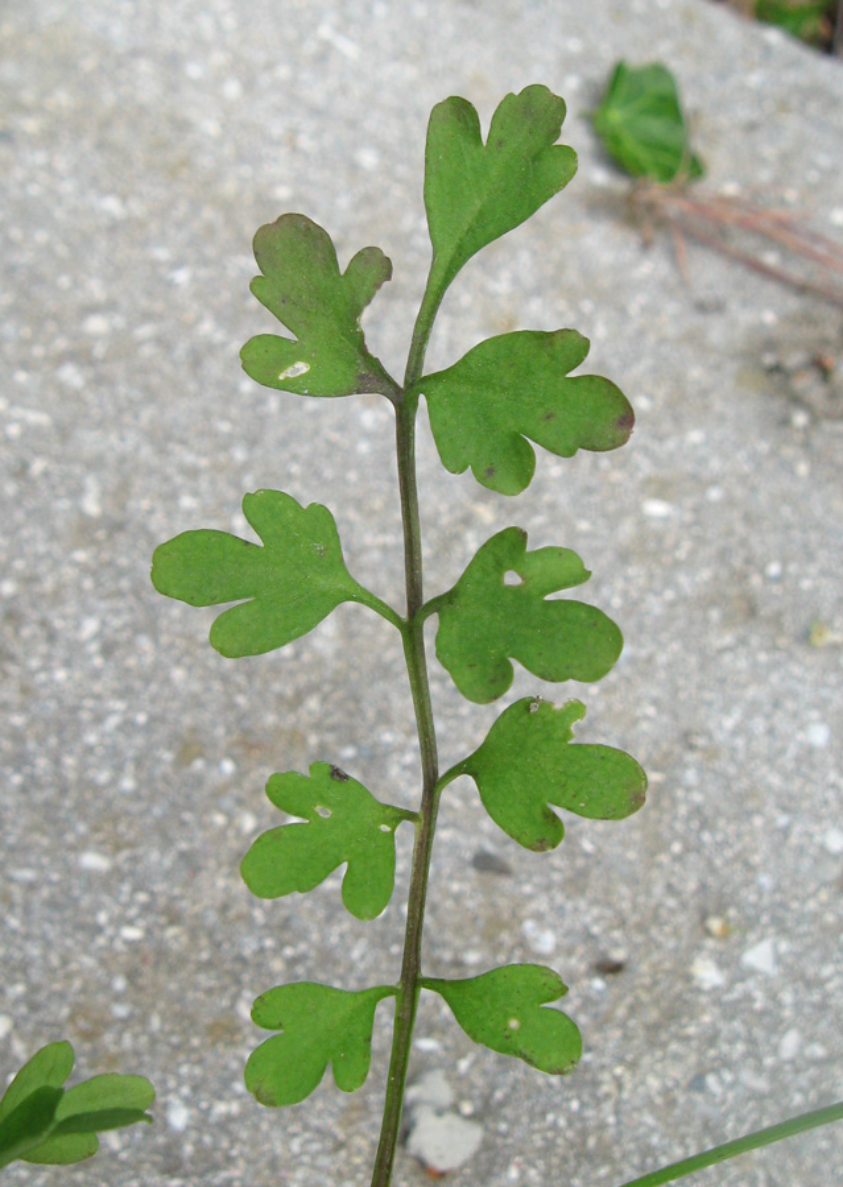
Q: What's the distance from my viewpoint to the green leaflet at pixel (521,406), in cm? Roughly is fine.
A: 12 centimetres, roughly.
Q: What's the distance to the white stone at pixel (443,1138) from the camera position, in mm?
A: It's roughly 159 millimetres from the lens.
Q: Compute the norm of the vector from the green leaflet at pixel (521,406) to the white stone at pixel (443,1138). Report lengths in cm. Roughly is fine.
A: I get 7 centimetres.
